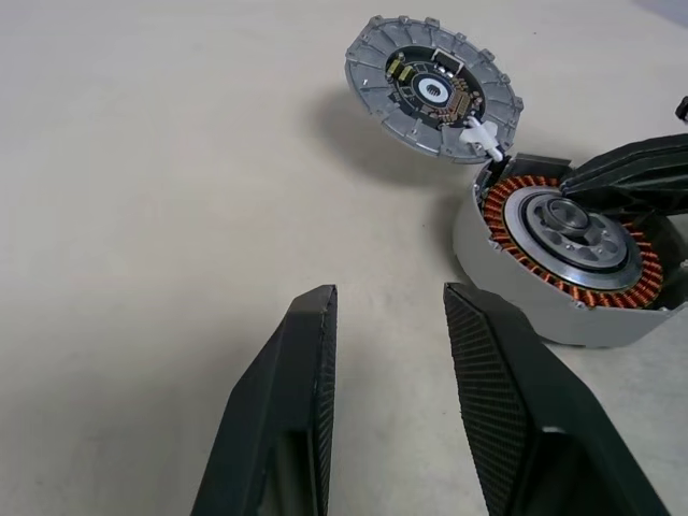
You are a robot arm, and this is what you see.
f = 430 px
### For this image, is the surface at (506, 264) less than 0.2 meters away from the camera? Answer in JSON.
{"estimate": true}

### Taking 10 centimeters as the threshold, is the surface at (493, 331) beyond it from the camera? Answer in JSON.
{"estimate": false}

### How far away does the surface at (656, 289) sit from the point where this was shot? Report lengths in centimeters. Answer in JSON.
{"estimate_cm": 16.5}

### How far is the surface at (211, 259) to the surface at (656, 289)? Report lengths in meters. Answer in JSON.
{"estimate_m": 0.173}

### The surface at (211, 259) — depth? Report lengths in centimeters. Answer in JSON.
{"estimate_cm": 16.1}

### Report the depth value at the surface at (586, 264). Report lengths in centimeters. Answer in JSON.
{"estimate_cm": 16.3}

